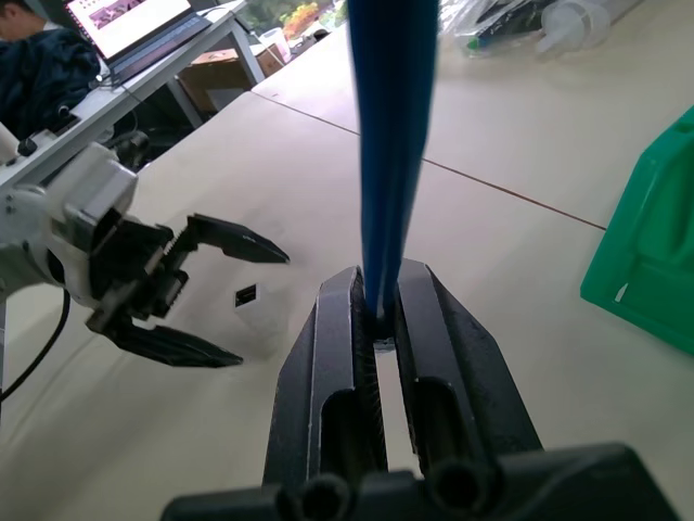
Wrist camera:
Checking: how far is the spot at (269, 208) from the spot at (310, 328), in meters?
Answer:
~0.321 meters
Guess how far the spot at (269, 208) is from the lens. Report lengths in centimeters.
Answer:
Maybe 38.8 centimeters.
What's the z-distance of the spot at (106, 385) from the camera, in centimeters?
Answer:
I'd say 31.0 centimeters.
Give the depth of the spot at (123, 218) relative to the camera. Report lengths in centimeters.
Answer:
It's about 25.7 centimeters away.
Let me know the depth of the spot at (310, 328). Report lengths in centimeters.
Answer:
Roughly 7.7 centimeters.
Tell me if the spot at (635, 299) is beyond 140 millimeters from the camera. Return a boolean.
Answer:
True
